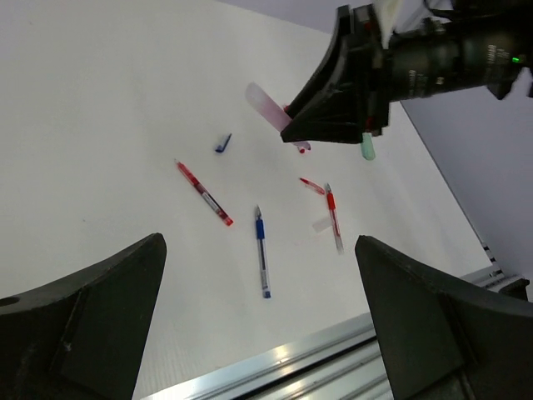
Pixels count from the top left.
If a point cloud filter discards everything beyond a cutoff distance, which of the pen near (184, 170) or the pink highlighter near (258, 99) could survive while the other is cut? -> the pink highlighter
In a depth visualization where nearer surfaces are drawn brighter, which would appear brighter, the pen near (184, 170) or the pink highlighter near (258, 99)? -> the pink highlighter
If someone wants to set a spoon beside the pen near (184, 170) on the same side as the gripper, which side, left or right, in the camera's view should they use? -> right
